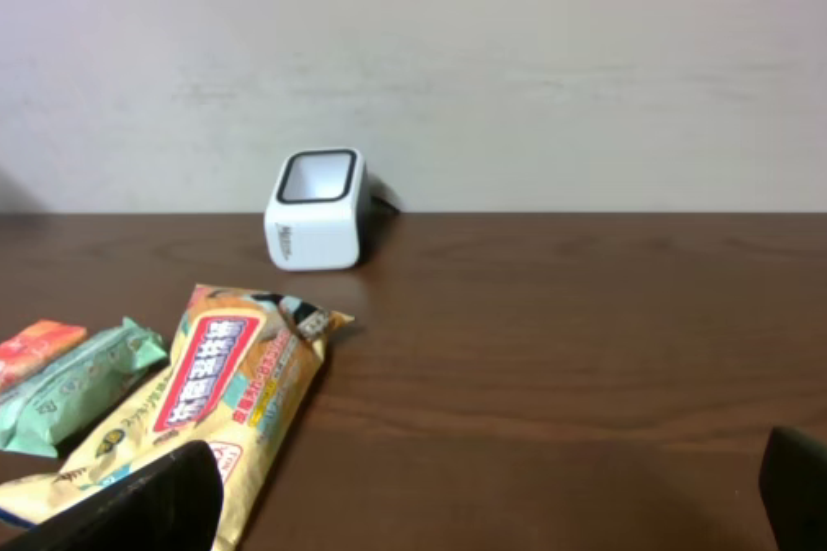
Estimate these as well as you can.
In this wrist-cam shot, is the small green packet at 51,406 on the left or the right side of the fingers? Should be left.
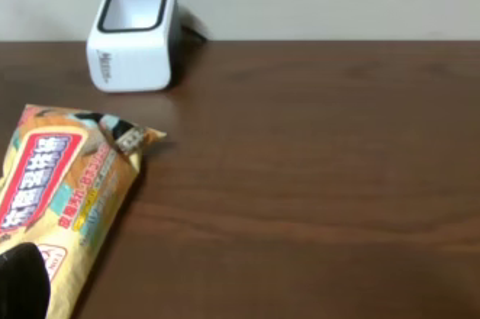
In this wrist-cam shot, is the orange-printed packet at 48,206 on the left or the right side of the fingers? Should be left.
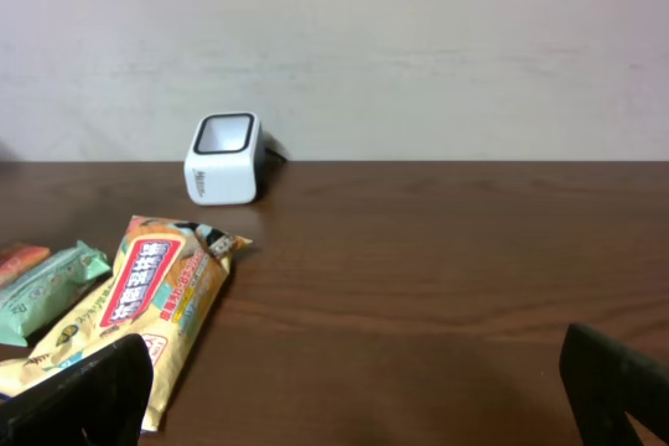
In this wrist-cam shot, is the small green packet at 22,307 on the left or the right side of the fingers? Should be left.
